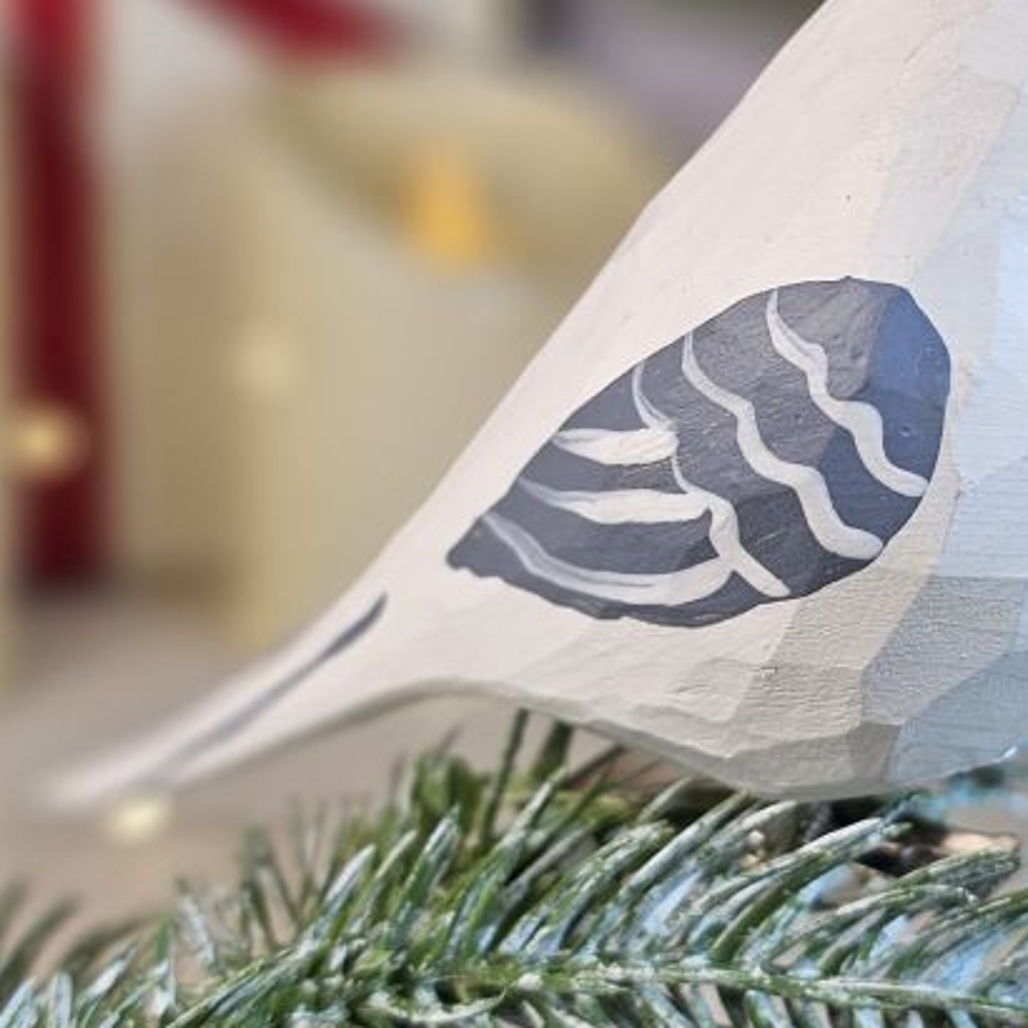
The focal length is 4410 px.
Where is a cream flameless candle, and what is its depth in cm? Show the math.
Position in the image: (397, 292)
Opposite edges: (234, 625), (517, 71)
Span in pixels = sqrt((517 - 234)^2 + (625 - 71)^2) = 622 px
Actual span: about 9.9 cm
Depth = focal length * actual span / span in pixels = 4410 * 9.9 / 622 = 70.2 cm
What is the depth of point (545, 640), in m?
0.459
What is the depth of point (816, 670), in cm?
44.7
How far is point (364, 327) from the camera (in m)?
0.686
